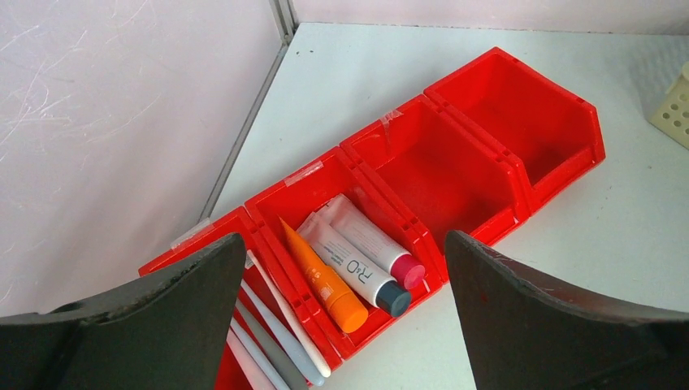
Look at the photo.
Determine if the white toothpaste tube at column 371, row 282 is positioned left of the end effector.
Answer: no
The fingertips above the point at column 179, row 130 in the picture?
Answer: No.
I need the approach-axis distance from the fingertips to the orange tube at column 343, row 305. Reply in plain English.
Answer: That'd be 43 mm.
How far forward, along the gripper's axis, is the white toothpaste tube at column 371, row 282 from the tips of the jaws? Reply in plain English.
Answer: 61 mm forward.
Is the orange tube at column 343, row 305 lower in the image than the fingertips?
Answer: Yes.
